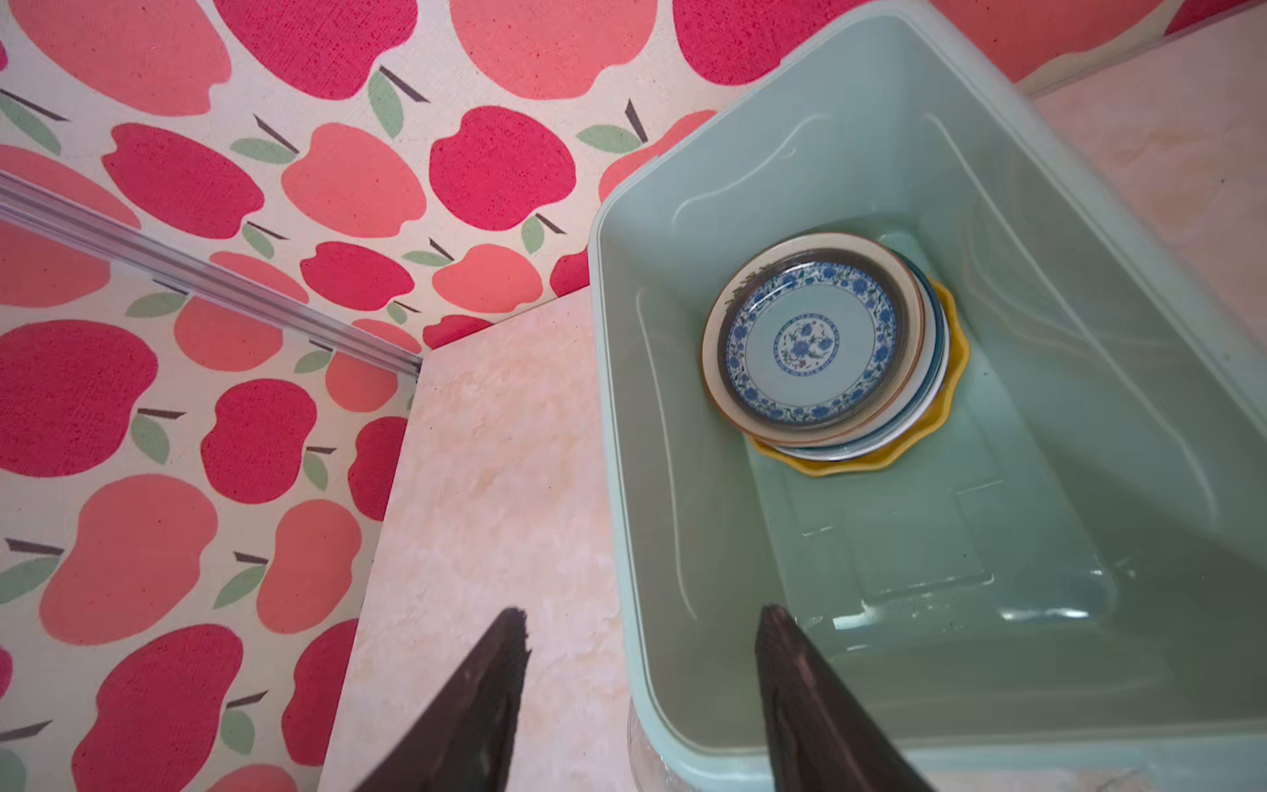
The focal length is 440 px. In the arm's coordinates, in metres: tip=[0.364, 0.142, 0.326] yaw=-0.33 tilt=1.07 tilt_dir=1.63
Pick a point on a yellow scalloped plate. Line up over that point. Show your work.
Yellow scalloped plate: pixel (881, 457)
Spot straight below the gripper: (882, 621)
Gap right in the image ≈ 0.029 m
Gap up in the image ≈ 0.105 m
Image right, in the arm's axes = (cos(yaw), sin(yaw)) = (cos(-0.33), sin(-0.33)) = (0.946, -0.324)
Image up, in the arm's axes = (-sin(yaw), cos(yaw)) = (0.324, 0.946)
Move = gap right × image right + gap up × image up = 0.029 × (0.946, -0.324) + 0.105 × (0.324, 0.946) = (0.061, 0.090) m
New position = tip + move = (0.364, 0.142) + (0.061, 0.090) = (0.425, 0.232) m
Distance to move = √(0.061² + 0.090²) = 0.109 m
Lined up before moving (within 0.02 m)? 0.109 ≥ 0.02, so no
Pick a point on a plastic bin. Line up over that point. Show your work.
Plastic bin: pixel (1023, 584)
Spot straight below the gripper: (882, 621)
Gap right in the image ≈ 0.088 m
Gap up in the image ≈ 0.020 m
Image right, in the arm's axes = (cos(yaw), sin(yaw)) = (cos(-0.33), sin(-0.33)) = (0.946, -0.324)
Image up, in the arm's axes = (-sin(yaw), cos(yaw)) = (0.324, 0.946)
Move = gap right × image right + gap up × image up = 0.088 × (0.946, -0.324) + 0.020 × (0.324, 0.946) = (0.090, -0.010) m
New position = tip + move = (0.364, 0.142) + (0.090, -0.010) = (0.454, 0.132) m
Distance to move = √(0.090² + (-0.010)²) = 0.091 m
Lined up before moving (within 0.02 m)? 0.091 ≥ 0.02, so no
